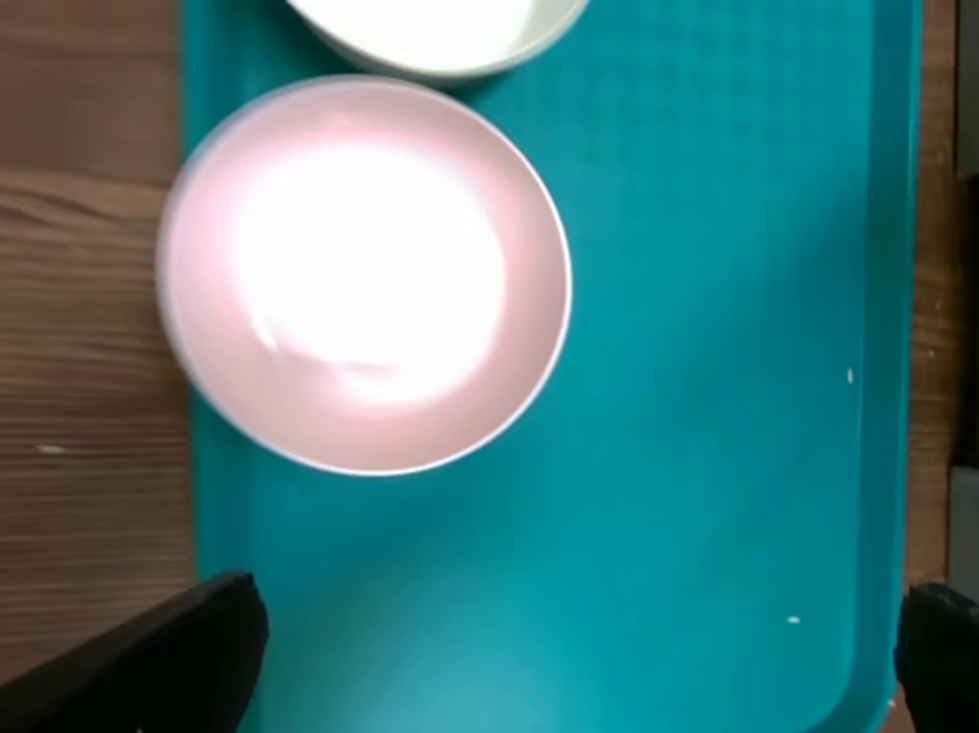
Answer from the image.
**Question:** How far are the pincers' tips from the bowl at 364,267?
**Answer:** roughly 6.9 inches

